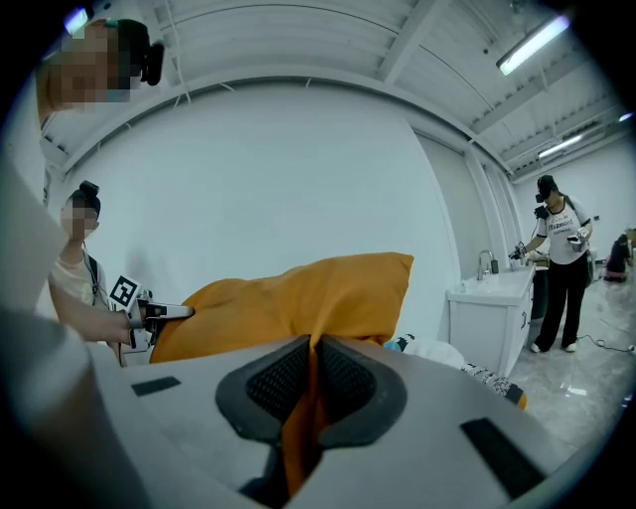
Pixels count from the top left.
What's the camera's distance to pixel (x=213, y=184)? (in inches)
25.1 inches.
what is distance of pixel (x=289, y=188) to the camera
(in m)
0.716 metres.
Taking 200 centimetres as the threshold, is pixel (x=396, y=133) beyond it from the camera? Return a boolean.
False
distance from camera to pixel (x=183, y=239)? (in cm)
57.5 centimetres.
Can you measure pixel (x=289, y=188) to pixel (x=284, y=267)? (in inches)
15.8 inches.
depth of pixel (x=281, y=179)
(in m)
0.714 metres.
